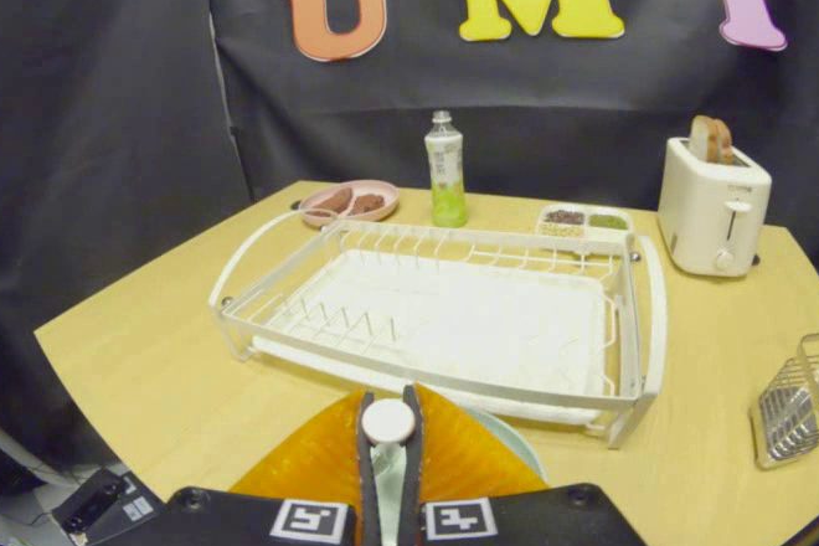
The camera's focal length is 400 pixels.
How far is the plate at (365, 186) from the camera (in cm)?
83.5
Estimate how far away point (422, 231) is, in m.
0.548
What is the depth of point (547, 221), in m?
0.669
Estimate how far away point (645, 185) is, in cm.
70.9
